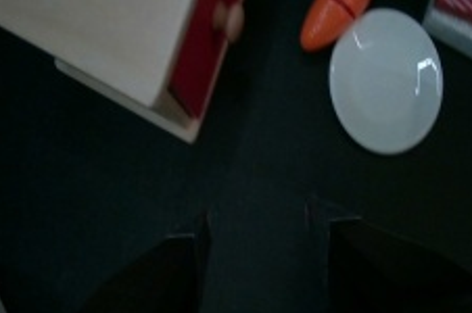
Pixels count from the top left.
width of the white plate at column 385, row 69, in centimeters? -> The white plate at column 385, row 69: about 11 centimeters.
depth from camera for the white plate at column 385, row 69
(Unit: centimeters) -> Roughly 32 centimeters.
